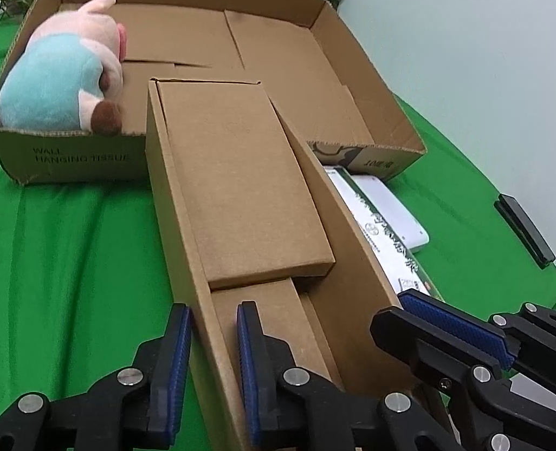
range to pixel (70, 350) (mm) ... 162
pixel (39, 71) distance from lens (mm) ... 176
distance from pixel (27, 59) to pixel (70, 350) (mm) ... 221
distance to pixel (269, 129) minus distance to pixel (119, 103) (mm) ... -109
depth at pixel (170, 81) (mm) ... 187
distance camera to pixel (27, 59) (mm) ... 180
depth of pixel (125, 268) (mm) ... 218
